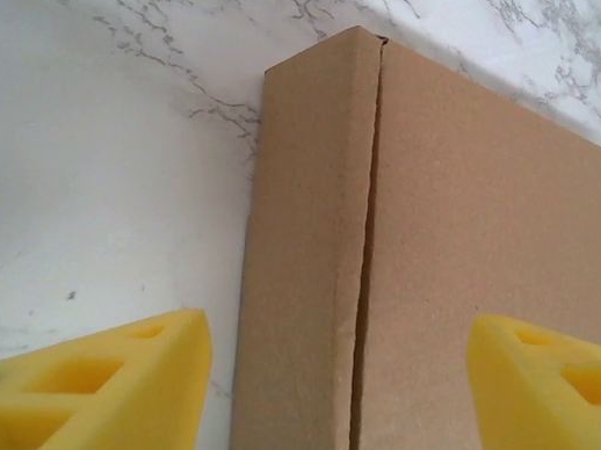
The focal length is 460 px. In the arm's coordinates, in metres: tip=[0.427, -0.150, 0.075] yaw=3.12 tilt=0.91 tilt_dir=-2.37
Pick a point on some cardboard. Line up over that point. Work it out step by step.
Cardboard: at (421, 204)
Spot straight below the gripper: (208, 299)
Gap right in the image ≈ 0.041 m
Gap up in the image ≈ 0.030 m
Image right, in the arm's axes = (cos(yaw), sin(yaw)) = (cos(3.12), sin(3.12)) = (-1.000, 0.022)
Image up, in the arm's axes = (-sin(yaw), cos(yaw)) = (-0.022, -1.000)
Move = gap right × image right + gap up × image up = 0.041 × (-1.000, 0.022) + 0.030 × (-0.022, -1.000) = (-0.042, -0.029) m
New position = tip + move = (0.427, -0.150) + (-0.042, -0.029) = (0.385, -0.179) m
Distance to move = √((-0.042)² + (-0.029)²) = 0.051 m
Already lined up (within 0.02 m)? 0.051 ≥ 0.02, so no
